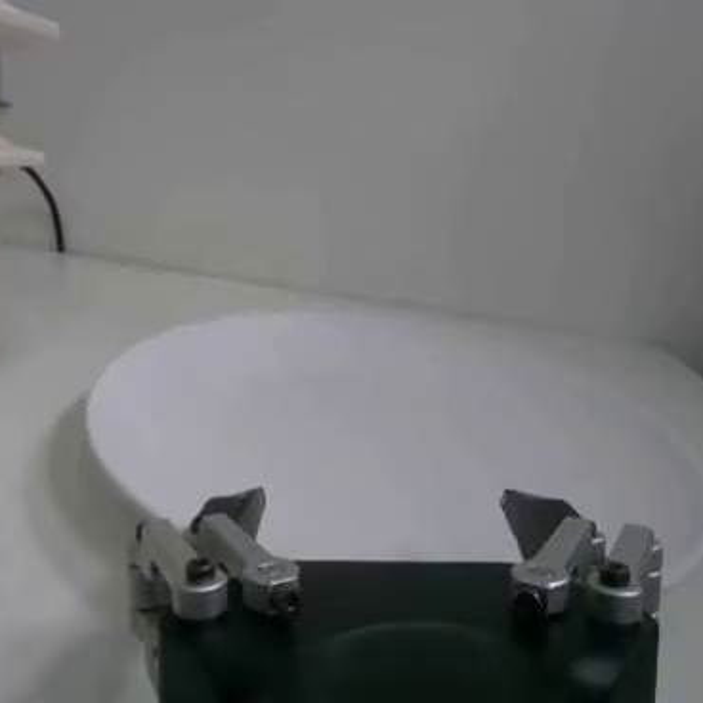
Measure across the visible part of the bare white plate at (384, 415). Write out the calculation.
Physical span ≈ 29.8 cm
Edges: (89, 420), (692, 459)
Span in the image = sqrt((692 - 89)^2 + (459 - 420)^2) = 604 px
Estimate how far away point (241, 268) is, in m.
0.65
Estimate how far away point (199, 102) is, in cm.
59.5
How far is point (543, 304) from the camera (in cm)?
64.1
